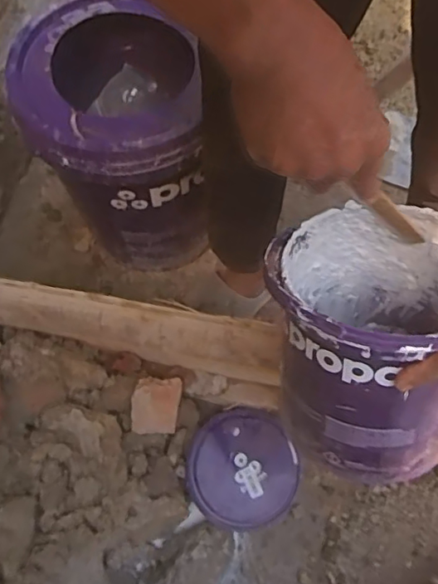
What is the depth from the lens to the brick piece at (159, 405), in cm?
77.2
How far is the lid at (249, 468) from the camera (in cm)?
83.0
